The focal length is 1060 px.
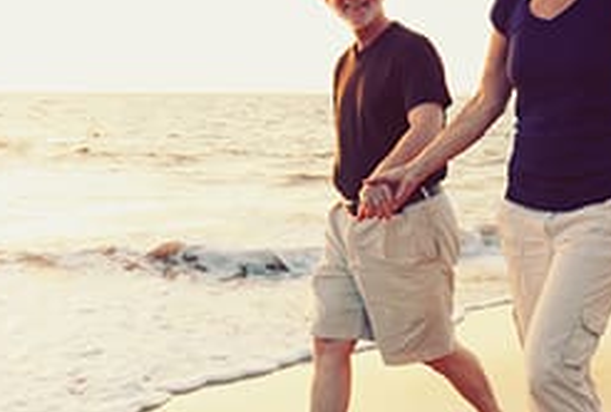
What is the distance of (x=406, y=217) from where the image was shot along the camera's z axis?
4198mm

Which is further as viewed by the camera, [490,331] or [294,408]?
[490,331]

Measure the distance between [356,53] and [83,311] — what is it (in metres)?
5.15

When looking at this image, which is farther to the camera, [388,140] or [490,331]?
[490,331]

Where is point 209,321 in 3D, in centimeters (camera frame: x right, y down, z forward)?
(-73, 88, 830)

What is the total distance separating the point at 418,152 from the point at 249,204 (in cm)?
1453

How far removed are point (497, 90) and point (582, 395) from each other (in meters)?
1.05

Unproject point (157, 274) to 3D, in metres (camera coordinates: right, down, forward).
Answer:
(-1.52, 0.69, 11.16)

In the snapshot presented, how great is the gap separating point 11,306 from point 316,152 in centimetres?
2148

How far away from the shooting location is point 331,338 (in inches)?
172

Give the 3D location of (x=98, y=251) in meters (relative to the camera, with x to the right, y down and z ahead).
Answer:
(-2.32, 0.50, 12.11)

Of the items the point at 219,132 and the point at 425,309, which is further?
the point at 219,132

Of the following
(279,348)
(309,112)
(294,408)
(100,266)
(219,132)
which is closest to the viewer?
(294,408)

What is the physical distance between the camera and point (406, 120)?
4164mm

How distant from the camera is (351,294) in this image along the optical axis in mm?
4386

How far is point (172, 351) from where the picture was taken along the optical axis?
7.22m

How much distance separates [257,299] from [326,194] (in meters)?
10.5

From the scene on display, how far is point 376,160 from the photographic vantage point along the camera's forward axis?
424 centimetres

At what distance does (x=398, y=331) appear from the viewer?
4314 mm

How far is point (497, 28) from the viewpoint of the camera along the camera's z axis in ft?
11.7

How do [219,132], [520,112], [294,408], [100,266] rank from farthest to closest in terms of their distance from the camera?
[219,132], [100,266], [294,408], [520,112]

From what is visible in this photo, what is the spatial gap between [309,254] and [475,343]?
5003 millimetres

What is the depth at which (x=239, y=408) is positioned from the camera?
5.87 metres
